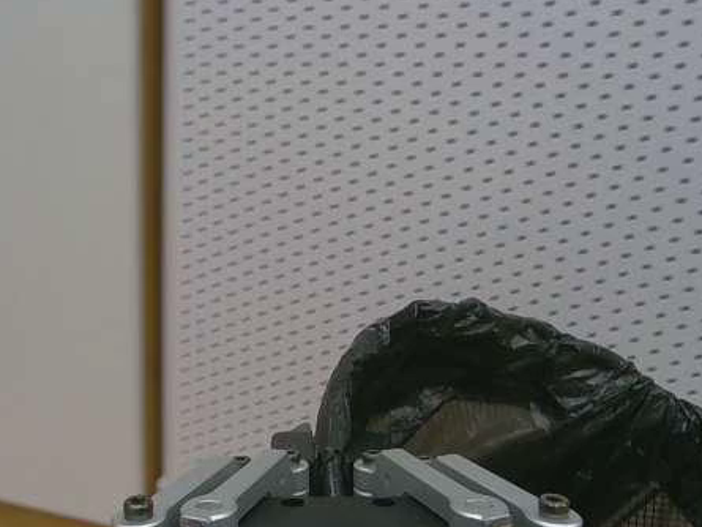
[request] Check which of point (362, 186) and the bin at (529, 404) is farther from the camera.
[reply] point (362, 186)
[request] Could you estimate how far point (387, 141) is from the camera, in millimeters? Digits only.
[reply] 642
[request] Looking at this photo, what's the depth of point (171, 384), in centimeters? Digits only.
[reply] 73.4
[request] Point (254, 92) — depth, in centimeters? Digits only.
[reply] 66.0
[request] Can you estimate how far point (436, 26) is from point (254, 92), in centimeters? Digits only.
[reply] 19.3
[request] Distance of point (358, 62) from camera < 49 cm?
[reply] no
